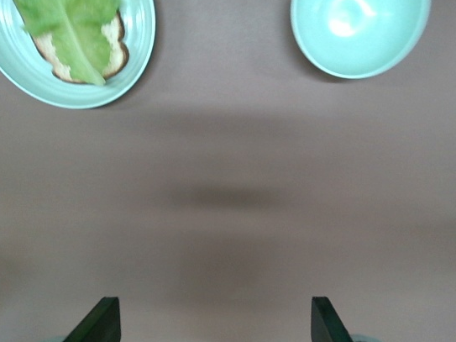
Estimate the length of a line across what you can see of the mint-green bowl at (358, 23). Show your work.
Real size: about 13.3 cm
Edges: (292, 27), (424, 27)
Size in pixels = 424 - 292 = 132 px
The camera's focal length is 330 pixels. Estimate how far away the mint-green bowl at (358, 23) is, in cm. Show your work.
Distance = focal length * real size / size in pixels = 330 * 13.3 / 132 = 33.2 cm
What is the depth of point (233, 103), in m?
0.41
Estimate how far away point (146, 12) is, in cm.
36.4
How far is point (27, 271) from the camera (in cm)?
48.8
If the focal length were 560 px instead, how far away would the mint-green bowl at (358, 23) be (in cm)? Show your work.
Distance = focal length * real size / size in pixels = 560 * 13.3 / 132 = 56.4 cm
